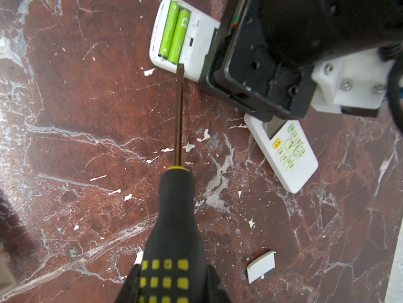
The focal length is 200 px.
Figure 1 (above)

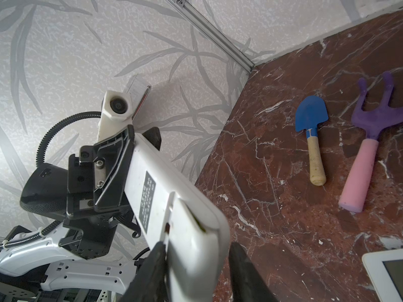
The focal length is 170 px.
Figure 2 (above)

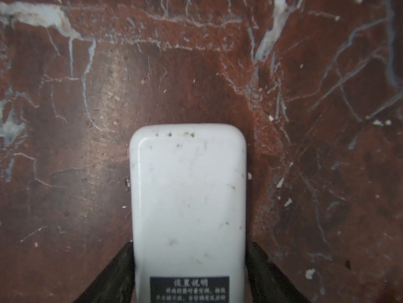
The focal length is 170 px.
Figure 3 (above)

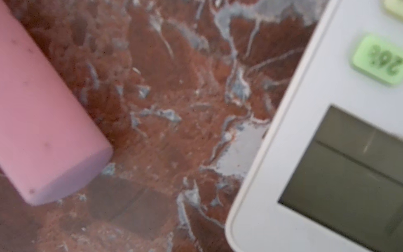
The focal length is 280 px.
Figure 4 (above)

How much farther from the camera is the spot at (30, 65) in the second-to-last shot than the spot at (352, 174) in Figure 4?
2.6 cm
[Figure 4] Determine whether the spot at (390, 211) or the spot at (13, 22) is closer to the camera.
the spot at (390, 211)
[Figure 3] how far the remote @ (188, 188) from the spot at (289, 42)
approx. 8.5 cm
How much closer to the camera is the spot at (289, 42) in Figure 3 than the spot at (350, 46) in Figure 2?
28.5 cm
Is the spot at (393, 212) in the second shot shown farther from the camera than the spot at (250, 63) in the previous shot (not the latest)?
yes
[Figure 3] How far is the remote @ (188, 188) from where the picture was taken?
approx. 7.6 cm
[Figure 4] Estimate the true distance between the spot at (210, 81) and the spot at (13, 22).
approx. 5.4 cm
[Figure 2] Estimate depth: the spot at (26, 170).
approx. 58.3 cm
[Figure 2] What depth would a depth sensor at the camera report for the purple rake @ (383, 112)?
approx. 26.8 cm
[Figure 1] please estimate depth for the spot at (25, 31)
approx. 14.1 cm
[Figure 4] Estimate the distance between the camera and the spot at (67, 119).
approx. 7.8 cm
